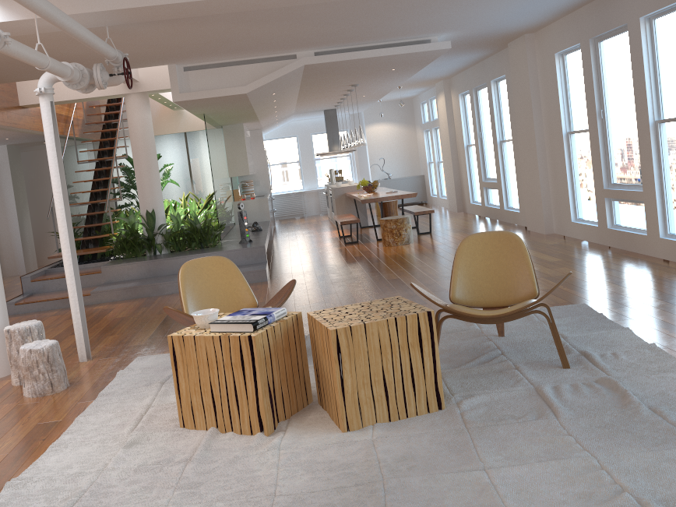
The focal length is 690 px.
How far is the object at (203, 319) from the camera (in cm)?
375.3
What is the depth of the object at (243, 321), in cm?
368.5
